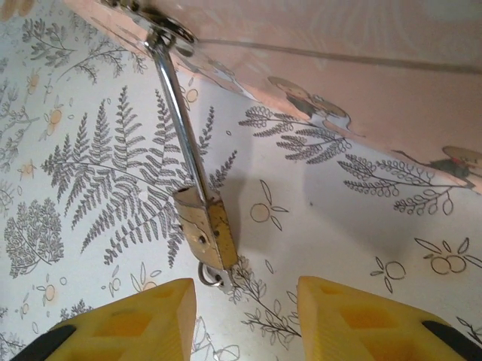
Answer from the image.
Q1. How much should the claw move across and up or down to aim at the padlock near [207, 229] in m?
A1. left 0.013; up 0.013

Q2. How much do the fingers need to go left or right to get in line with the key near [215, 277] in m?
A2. left 0.013

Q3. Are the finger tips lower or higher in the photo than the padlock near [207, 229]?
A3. lower

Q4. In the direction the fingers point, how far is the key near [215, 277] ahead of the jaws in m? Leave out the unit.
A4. 0.025

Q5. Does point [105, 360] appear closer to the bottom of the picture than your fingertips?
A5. yes

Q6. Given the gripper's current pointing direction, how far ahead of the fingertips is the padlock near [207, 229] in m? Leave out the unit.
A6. 0.016

